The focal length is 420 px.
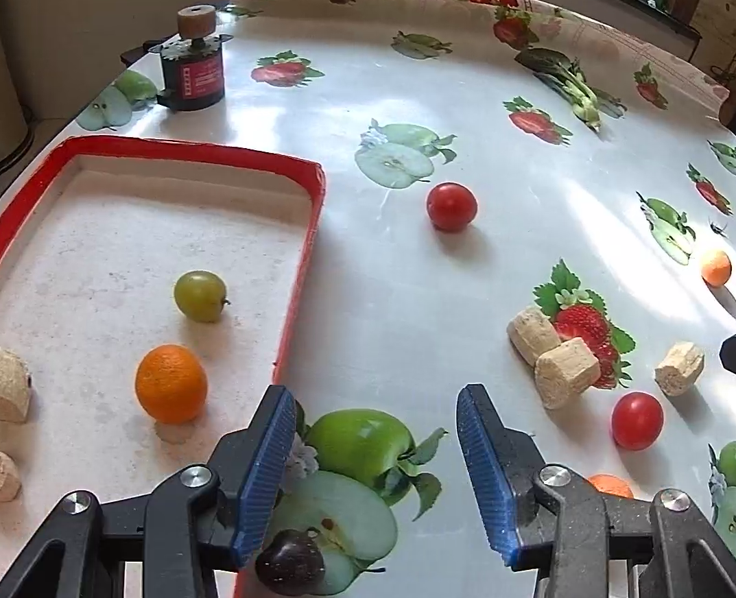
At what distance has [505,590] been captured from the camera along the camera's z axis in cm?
15.5

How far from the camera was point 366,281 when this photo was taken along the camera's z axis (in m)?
0.25

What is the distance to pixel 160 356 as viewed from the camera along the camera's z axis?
0.17m

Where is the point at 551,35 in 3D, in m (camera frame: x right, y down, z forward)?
(0.283, -0.404, 0.514)

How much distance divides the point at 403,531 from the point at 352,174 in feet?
0.78

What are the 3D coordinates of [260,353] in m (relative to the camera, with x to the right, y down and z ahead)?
(-0.054, 0.028, 0.209)

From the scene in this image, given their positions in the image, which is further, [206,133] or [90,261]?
[206,133]

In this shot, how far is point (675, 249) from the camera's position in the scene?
312 mm

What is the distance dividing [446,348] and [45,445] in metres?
0.22

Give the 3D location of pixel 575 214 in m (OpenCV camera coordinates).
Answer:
(0.169, -0.068, 0.312)

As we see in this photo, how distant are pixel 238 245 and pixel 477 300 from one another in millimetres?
147

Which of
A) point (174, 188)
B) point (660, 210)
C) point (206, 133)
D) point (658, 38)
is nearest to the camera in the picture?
point (174, 188)

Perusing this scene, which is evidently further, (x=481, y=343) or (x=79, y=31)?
(x=79, y=31)

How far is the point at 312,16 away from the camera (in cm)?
48.7

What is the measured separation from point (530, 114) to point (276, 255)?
327 mm

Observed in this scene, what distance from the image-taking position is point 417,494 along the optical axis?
0.18 meters

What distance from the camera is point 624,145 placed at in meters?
0.41

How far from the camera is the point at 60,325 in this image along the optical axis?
0.19 metres

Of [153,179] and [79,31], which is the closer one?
[153,179]

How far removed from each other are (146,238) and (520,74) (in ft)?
1.59

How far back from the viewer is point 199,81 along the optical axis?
1.026 ft

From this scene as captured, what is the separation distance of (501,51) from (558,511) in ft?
2.00

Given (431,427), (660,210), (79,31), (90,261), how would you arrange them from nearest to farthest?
(431,427), (90,261), (660,210), (79,31)
